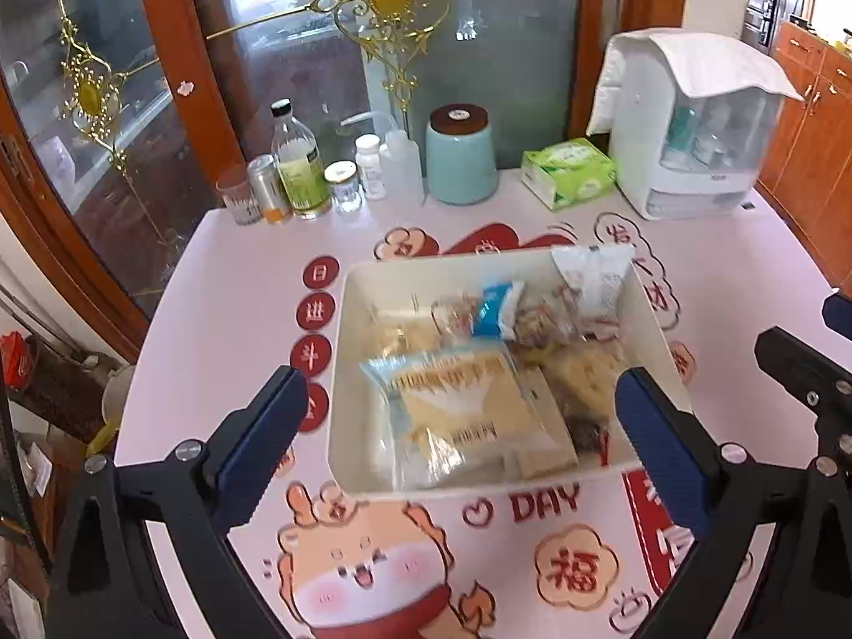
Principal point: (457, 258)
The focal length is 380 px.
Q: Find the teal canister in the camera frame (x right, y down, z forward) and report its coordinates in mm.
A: (5, -150, 543)
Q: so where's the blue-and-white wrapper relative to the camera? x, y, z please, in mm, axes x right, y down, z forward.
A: (39, 45, 400)
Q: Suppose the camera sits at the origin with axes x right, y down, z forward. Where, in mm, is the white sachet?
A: (147, 9, 384)
